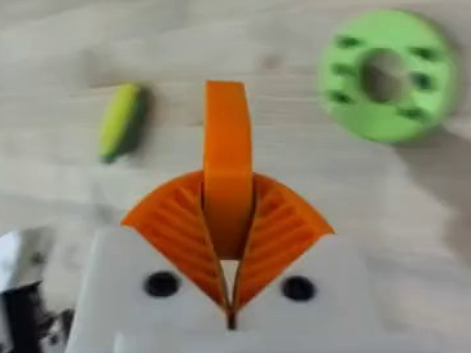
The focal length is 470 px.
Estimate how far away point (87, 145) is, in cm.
55.8
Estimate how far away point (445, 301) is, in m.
0.332
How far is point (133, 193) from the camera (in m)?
0.520
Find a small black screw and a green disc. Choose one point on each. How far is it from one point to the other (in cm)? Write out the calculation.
Small black screw: at (298, 287), depth ~ 11.8 cm
Green disc: at (390, 119), depth ~ 32.3 cm
Offset across the image ~ 11.4 cm
Depth offset = 32.3 - 11.8 = 20.5 cm
Total distance = sqrt(offset across the image**2 + depth offset**2) = sqrt(11.4**2 + 20.5**2) = 23.5 cm
